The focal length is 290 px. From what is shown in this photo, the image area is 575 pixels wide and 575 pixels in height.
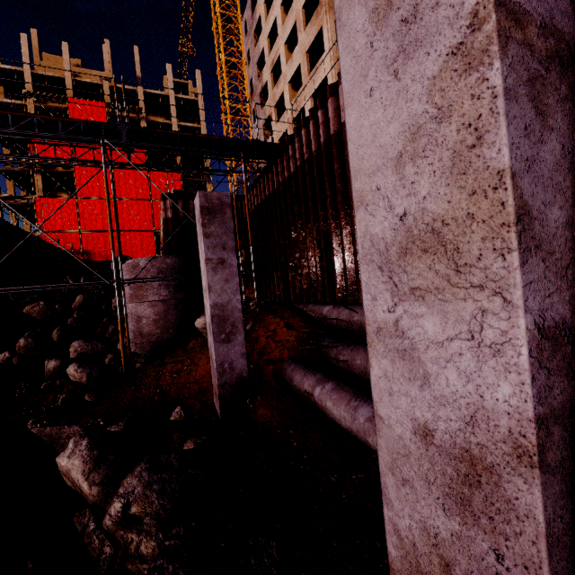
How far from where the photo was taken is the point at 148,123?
40.3 metres

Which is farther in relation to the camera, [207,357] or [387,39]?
[207,357]

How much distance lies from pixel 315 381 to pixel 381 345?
3889 mm

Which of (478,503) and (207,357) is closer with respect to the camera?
(478,503)

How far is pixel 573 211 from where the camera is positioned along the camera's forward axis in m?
0.82

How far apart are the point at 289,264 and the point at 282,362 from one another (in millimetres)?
5133

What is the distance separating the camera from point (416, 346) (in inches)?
39.8

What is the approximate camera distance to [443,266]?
89 centimetres

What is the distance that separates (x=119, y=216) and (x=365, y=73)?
1628 inches

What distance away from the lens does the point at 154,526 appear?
7.52ft

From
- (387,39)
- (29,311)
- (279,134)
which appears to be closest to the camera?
(387,39)

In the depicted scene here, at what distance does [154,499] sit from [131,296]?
957 cm

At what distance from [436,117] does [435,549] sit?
4.75 feet

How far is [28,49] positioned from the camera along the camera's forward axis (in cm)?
3425

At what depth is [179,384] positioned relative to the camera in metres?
7.27

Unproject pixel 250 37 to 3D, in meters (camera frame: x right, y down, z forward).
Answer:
(-4.93, -33.10, 38.03)

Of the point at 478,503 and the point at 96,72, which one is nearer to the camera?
the point at 478,503

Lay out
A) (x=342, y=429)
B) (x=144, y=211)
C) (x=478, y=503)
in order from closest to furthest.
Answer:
(x=478, y=503)
(x=342, y=429)
(x=144, y=211)

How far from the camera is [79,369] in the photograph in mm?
7980

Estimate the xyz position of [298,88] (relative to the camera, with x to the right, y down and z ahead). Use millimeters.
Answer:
(1194, -21155, 30562)

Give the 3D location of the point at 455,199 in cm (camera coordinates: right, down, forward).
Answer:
(49, -25, 83)

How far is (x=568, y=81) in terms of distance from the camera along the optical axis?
2.74 ft

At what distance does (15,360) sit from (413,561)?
1313 centimetres
